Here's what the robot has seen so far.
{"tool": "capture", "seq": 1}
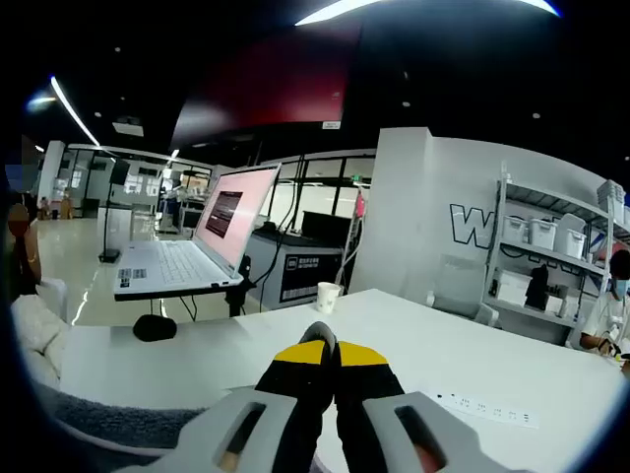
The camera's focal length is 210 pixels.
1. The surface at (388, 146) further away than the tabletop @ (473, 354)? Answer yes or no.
yes
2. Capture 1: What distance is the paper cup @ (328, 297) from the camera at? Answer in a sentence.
It's 61.8 centimetres away.
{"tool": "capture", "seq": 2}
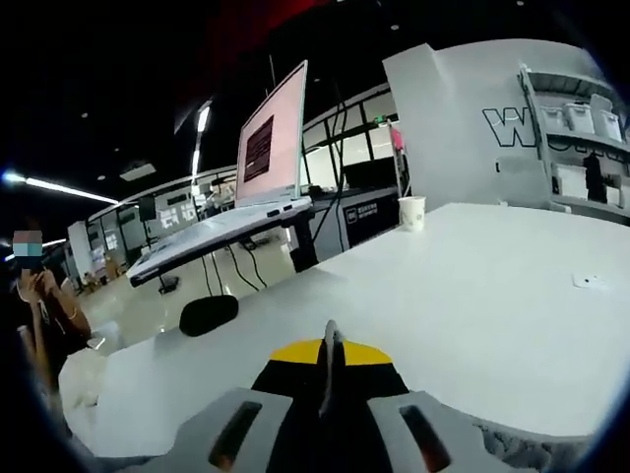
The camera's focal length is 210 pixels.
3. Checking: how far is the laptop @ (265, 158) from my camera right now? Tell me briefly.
Estimated at 34.7 centimetres.
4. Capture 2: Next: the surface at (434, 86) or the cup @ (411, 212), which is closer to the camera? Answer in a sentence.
It's the cup @ (411, 212).
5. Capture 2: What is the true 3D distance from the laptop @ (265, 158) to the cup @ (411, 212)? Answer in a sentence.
My estimate is 35.3 centimetres.
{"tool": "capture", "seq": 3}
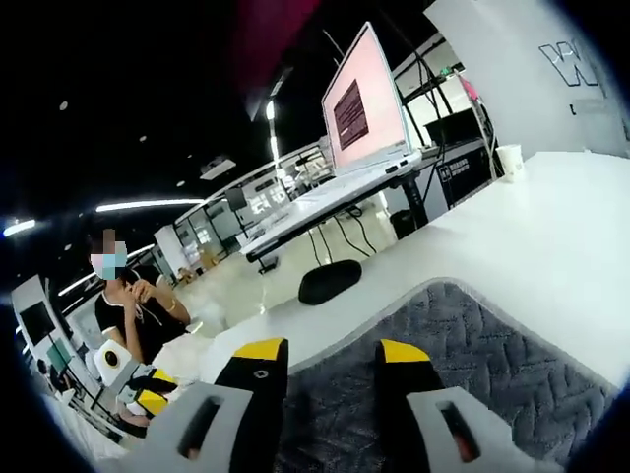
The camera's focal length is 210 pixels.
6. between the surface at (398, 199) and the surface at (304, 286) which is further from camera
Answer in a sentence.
I'd go with the surface at (398, 199).
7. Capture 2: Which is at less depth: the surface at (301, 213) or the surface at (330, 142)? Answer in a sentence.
The surface at (301, 213) sits closer.
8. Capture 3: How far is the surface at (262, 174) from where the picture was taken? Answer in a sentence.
It's about 502.5 centimetres away.
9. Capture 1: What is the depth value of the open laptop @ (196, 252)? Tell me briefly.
About 47.7 centimetres.
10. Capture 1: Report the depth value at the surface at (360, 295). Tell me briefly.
Estimated at 87.6 centimetres.
